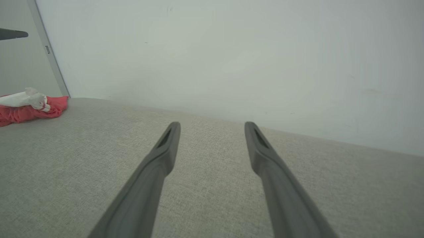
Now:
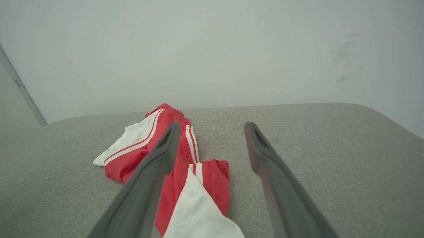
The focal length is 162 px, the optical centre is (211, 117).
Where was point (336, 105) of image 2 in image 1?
out of view
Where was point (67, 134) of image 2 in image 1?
[61, 121]
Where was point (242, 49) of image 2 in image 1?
[314, 49]
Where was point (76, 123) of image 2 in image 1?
[82, 107]
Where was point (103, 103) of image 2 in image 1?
[125, 88]
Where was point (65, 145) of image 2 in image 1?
[47, 137]
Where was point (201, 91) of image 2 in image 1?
[240, 96]
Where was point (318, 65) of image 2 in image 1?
out of view
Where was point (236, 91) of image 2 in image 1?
[288, 107]
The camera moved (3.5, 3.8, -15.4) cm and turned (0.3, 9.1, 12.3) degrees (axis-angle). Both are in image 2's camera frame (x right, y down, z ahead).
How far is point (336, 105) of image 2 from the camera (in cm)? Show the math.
In image 1: out of view, so can't triangulate
Estimated depth ≈ 43.8 cm
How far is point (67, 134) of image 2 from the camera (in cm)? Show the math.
In image 1: (61, 121)
Lens distortion: too large to triangulate
Estimated depth ≈ 44.6 cm
